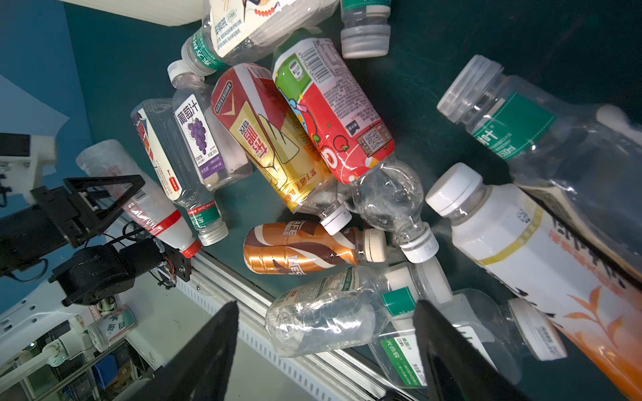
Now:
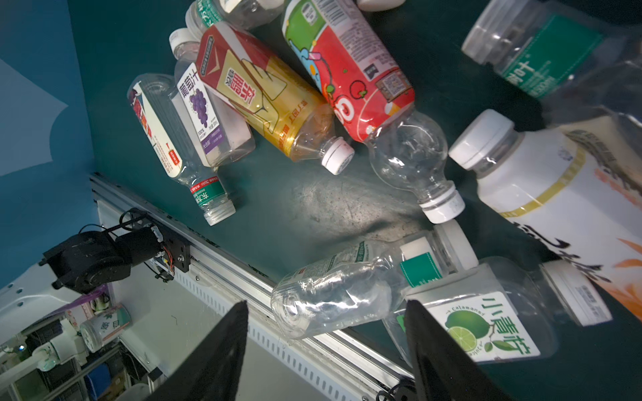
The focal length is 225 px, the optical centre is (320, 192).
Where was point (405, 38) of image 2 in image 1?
[388, 84]
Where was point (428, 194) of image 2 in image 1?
[407, 236]
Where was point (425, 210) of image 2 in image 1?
[404, 250]
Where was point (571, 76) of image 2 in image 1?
[533, 147]
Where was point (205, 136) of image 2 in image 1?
[203, 162]
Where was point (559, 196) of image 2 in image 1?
[518, 253]
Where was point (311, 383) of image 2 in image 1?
[305, 389]
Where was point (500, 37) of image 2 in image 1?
[469, 104]
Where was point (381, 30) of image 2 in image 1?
[366, 75]
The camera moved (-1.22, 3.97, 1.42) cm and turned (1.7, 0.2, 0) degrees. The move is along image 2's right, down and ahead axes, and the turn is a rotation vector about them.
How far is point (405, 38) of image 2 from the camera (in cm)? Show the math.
In image 1: (388, 84)
Lens distortion: small, but non-square pixels can throw off triangulation
Estimated depth ≈ 19.9 cm
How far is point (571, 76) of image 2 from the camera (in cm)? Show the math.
In image 1: (533, 147)
Lens distortion: small, but non-square pixels can throw off triangulation
Estimated depth ≈ 12.7 cm
